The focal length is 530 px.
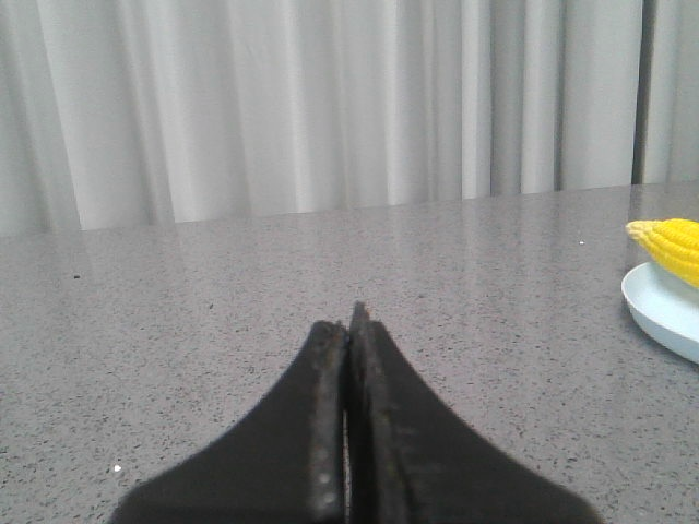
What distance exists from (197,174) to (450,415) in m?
0.701

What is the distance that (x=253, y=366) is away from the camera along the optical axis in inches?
13.75

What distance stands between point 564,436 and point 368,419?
21.6 cm

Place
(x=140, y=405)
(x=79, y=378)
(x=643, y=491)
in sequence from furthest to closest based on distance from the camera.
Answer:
1. (x=79, y=378)
2. (x=140, y=405)
3. (x=643, y=491)

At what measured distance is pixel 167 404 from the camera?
31.5cm

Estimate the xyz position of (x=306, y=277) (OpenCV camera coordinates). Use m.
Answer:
(-0.041, 0.038, 0.501)

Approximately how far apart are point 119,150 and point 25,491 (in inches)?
22.17

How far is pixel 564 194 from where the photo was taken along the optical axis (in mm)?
751

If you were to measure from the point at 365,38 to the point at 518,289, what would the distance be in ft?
1.384

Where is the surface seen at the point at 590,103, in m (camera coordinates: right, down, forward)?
(0.338, -0.190, 0.761)

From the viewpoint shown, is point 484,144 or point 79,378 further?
point 484,144

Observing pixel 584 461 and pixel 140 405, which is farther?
pixel 140 405

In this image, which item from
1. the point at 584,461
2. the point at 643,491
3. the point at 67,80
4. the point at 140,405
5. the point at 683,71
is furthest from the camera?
the point at 683,71

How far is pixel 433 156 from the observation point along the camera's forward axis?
767mm

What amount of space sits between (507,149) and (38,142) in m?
0.650

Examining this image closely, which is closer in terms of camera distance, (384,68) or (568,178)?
(384,68)

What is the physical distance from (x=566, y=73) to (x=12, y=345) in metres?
0.734

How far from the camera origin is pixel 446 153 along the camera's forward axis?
0.759 m

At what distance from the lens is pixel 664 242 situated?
0.392 meters

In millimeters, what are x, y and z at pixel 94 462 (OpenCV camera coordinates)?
(-128, 112, 270)

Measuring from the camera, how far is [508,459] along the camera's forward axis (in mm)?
68

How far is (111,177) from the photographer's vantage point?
2.433 ft

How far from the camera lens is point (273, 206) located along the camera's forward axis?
766 millimetres
